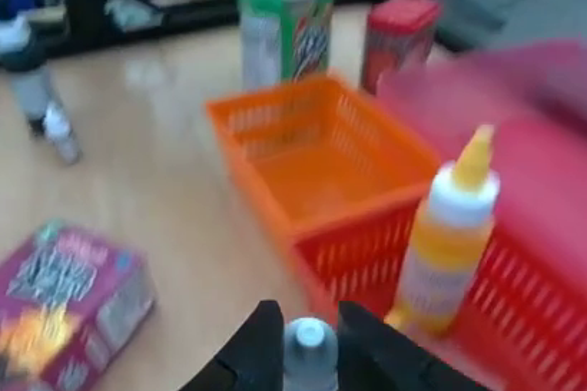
Input: Consider the yellow squeeze bottle. Is the white cap at [309, 337] to its right or its left in the image?
Output: Left.
Input: For grasp planning: is the width of the yellow squeeze bottle more than 0.02 metres? (yes/no)
Output: Yes.
Input: To put the white cap at [309, 337] at the yellow squeeze bottle, which way in the frame must it move? Answer with up or down.
Output: Up.
Input: does moving the white cap at [309, 337] to the yellow squeeze bottle mean bringing it closer to the camera or farther from the camera?
Output: Farther.
